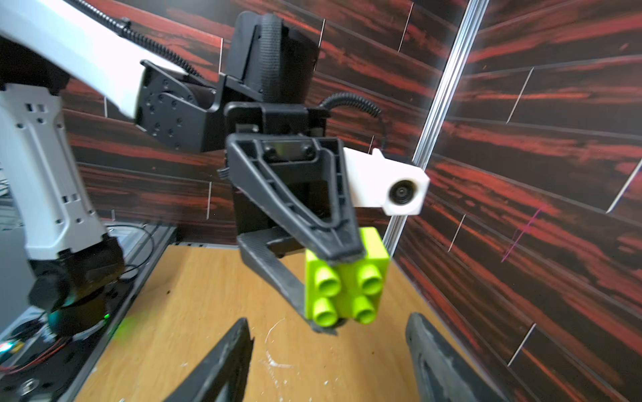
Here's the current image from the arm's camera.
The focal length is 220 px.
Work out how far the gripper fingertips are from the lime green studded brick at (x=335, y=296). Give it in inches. 0.5 inches
